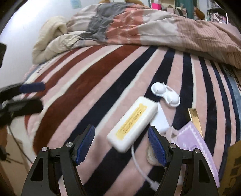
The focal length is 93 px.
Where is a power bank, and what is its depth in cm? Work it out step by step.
Position in the image: (132, 123)
Opposite edges: (123, 115), (142, 131)
Span in the image = √((142 − 123)² + (131 − 115)²) = 25 px
Real span ≈ 3.5 cm
Depth = focal length × real span ÷ span in the image = 93 × 3.5 ÷ 25 = 13.0 cm
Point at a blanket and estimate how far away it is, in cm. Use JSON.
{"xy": [90, 93], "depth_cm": 18.8}
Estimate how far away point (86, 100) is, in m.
0.179
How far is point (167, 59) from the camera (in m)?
0.239
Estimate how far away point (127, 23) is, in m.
0.289
